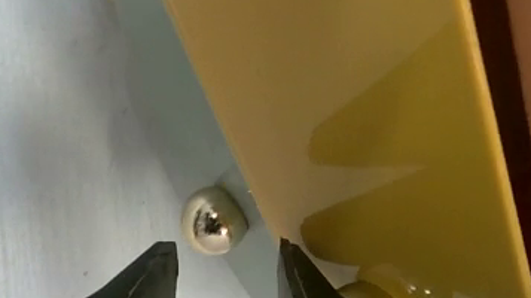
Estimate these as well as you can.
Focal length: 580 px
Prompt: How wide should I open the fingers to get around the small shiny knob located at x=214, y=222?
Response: about 2.1 centimetres

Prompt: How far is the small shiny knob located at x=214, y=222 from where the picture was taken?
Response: about 18.9 centimetres

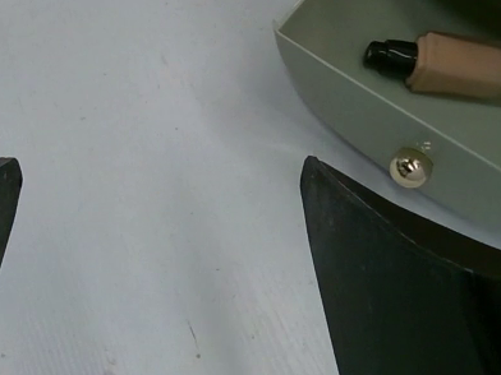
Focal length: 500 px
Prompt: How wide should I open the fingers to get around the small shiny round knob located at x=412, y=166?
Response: about 2.3 centimetres

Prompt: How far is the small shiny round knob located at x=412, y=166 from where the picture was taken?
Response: about 28.4 centimetres

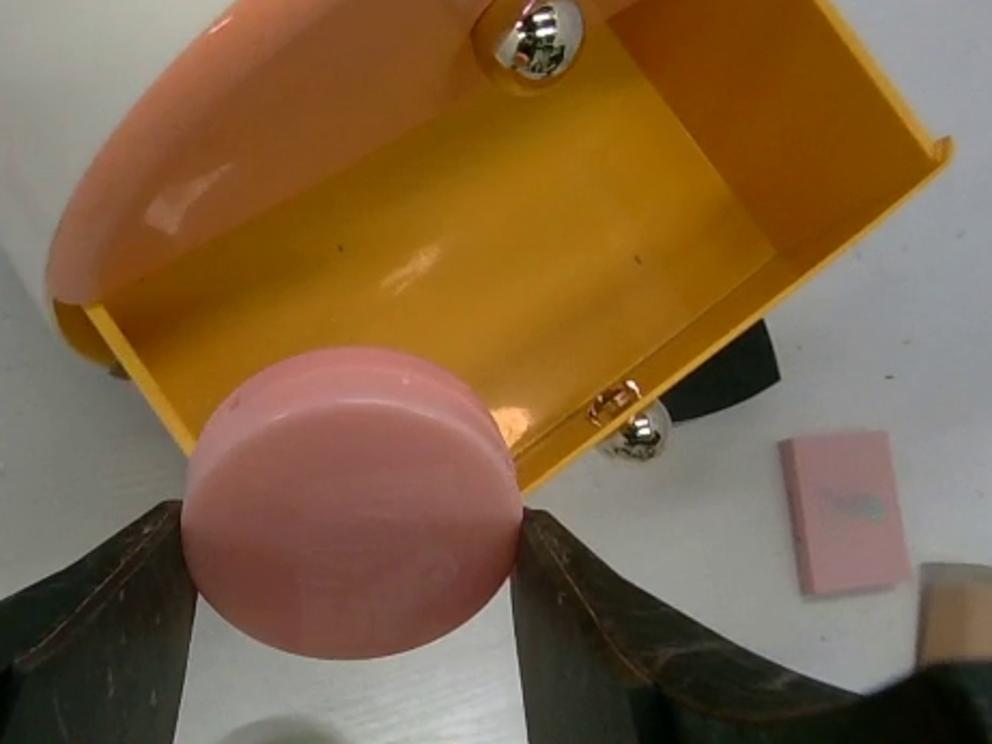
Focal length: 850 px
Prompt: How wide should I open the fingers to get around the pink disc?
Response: about 5.2 centimetres

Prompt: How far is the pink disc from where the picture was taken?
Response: about 13.1 centimetres

